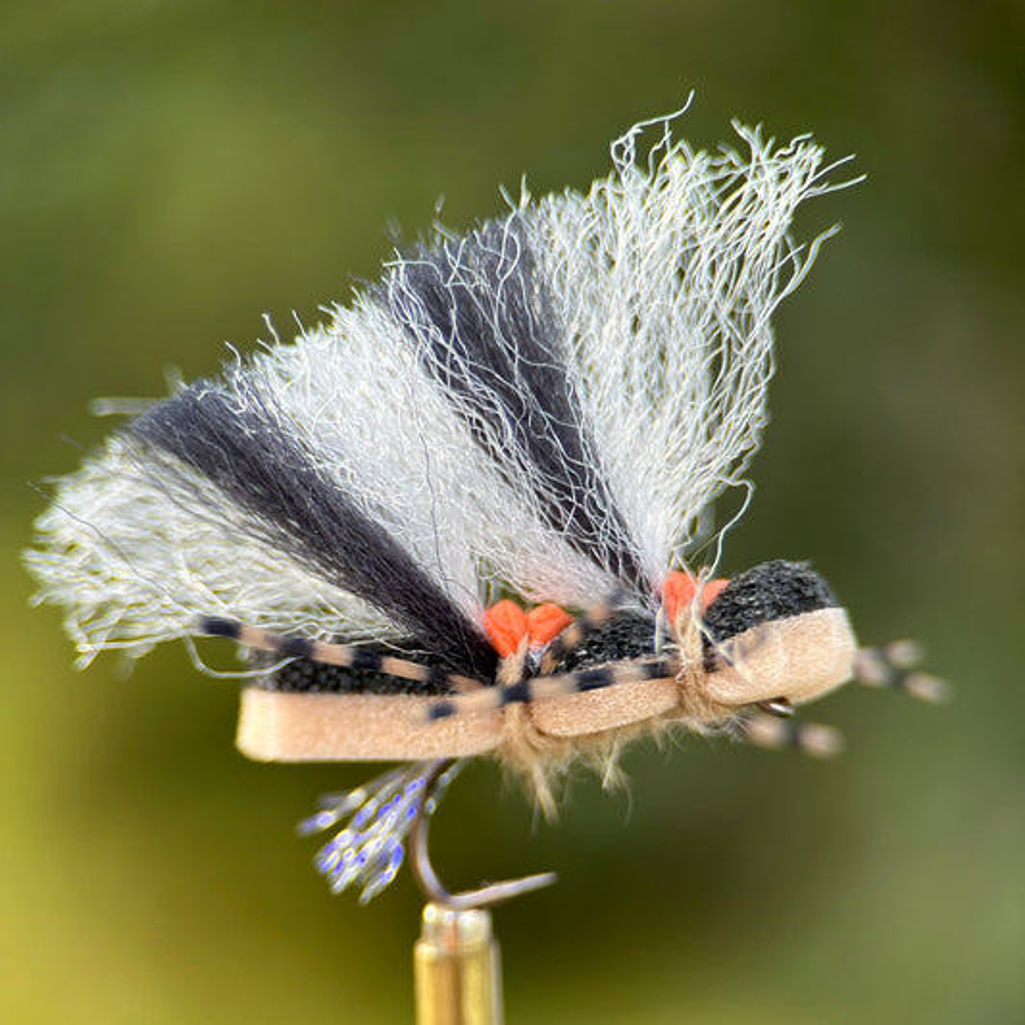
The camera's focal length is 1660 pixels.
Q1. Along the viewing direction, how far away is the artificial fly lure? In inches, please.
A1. about 2.1 inches

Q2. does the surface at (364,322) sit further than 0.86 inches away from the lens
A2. yes

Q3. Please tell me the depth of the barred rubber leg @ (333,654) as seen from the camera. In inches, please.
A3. about 2.0 inches

